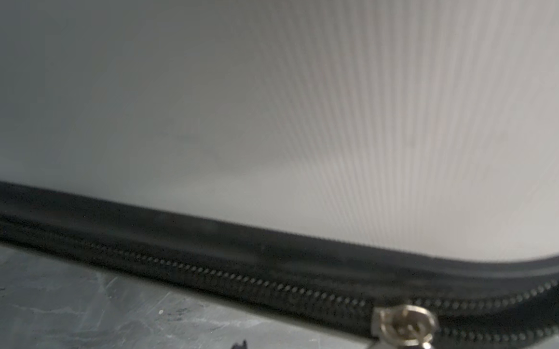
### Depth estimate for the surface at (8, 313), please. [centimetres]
approx. 27.6 centimetres

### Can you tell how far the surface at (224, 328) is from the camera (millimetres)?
approx. 276 millimetres

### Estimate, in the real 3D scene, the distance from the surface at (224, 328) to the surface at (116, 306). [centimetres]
approx. 8.7 centimetres

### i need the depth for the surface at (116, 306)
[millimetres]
approx. 281 millimetres

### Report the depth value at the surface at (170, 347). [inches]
approx. 10.6 inches

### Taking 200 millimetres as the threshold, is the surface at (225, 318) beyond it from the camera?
yep

